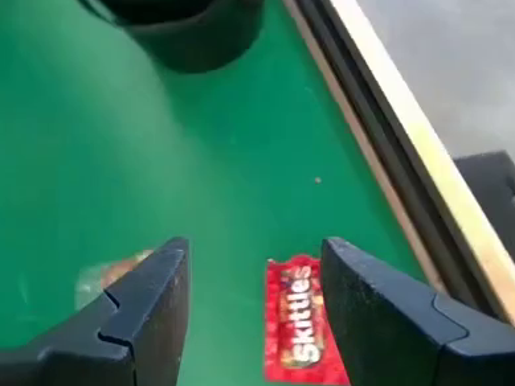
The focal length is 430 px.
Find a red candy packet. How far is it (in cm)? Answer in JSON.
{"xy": [302, 361], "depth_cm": 26.1}
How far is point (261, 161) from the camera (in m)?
0.318
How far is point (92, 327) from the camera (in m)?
0.064
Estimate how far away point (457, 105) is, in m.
1.129
